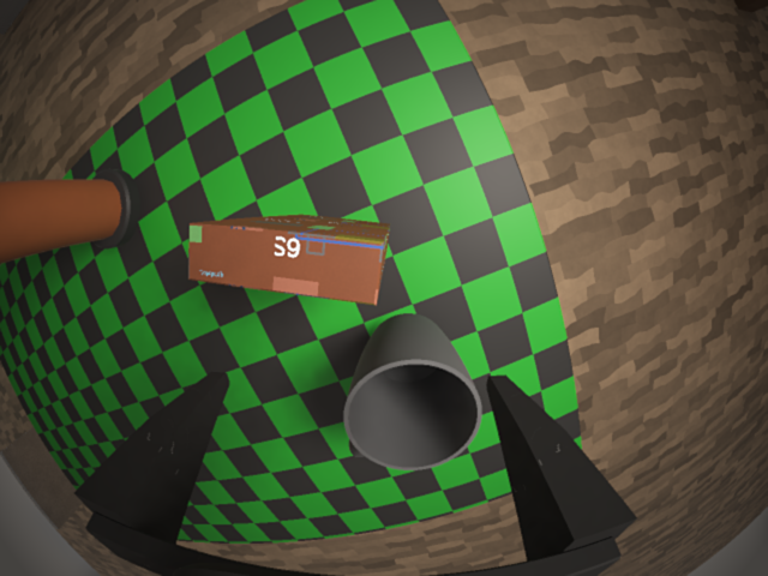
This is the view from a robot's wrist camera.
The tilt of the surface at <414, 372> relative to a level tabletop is 0 deg.
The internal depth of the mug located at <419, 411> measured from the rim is 113 mm.
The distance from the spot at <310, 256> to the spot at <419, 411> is 203 mm.
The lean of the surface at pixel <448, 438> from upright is 1 deg.
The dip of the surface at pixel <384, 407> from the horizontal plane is 85 deg.
